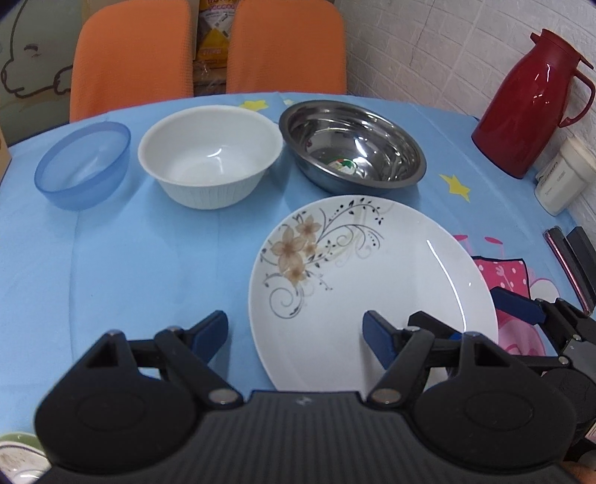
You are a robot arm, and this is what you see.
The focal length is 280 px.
The depth of the plate @ (372, 283) is 20.1 cm.
Along the camera's viewing axis, the point at (341, 56) is 71.7 cm out.
The image puts the point at (236, 432) at a depth of 4.7 cm.
Taking the cloth @ (131, 261) as the reference, the point at (451, 225) is farther away by 9.3 cm.
